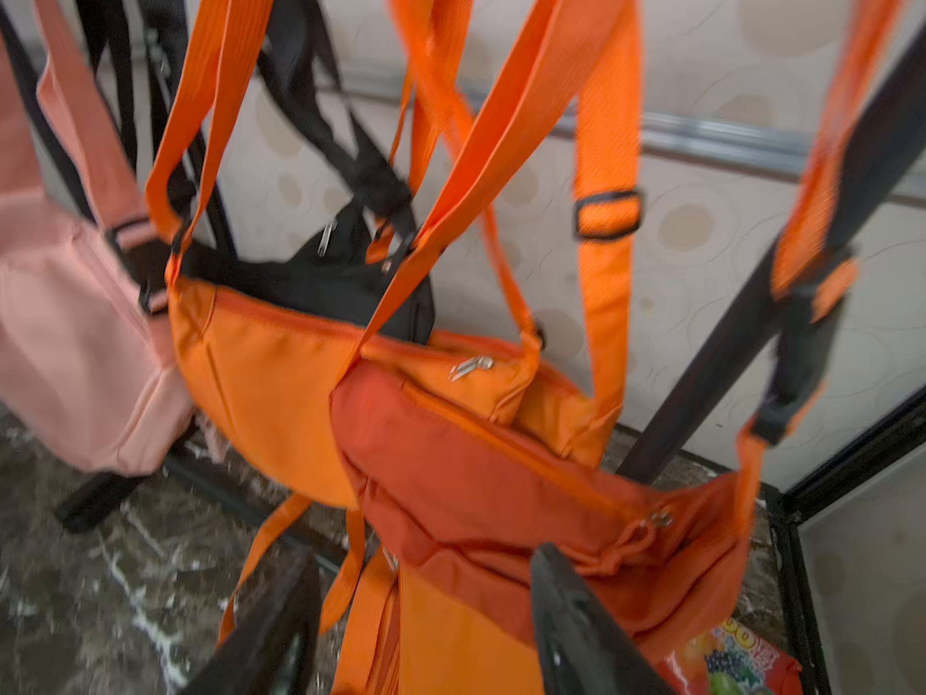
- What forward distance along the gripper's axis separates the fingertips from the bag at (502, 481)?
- The axial distance from the jaws to the bag at (502, 481) is 5.5in.
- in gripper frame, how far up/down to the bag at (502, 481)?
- The TCP, moving up or down in the gripper's own frame to center on the bag at (502, 481), needs to go 4.4in down.
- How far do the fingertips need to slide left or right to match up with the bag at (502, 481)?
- With respect to the gripper tips, the lateral displacement of the bag at (502, 481) is 2.0in to the right.
